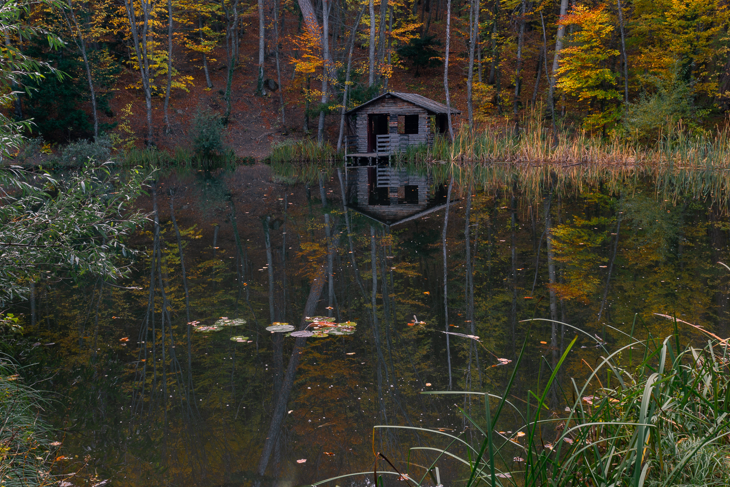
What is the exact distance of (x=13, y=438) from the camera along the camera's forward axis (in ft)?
12.1

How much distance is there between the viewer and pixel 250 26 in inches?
1559

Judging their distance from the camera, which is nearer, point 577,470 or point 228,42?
point 577,470

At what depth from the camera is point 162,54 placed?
98.1 ft

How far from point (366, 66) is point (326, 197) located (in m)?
16.9

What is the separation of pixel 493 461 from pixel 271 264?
7.07 metres

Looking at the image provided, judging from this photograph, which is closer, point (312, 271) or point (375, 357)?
point (375, 357)

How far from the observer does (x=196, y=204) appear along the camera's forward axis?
16.0m

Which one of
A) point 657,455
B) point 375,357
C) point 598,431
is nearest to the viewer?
point 657,455

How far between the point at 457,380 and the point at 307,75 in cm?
2939

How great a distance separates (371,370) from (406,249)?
506cm

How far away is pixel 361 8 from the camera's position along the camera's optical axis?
30.8 m

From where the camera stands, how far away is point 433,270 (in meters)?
9.06

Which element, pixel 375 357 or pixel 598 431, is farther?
pixel 375 357

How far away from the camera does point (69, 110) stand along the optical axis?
87.7 ft

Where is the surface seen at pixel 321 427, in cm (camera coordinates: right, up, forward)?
(-32, -135, 454)

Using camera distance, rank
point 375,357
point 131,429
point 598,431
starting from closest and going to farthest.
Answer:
1. point 598,431
2. point 131,429
3. point 375,357

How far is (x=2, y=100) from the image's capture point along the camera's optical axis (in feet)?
16.6

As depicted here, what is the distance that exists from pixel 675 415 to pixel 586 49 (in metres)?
26.4

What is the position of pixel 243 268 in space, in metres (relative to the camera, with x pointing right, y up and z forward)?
(-1.83, -0.38, 9.39)

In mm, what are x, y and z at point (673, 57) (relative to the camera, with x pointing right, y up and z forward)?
(11540, 6945, 25634)

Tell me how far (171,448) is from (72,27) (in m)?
28.4

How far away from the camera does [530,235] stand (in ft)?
37.0
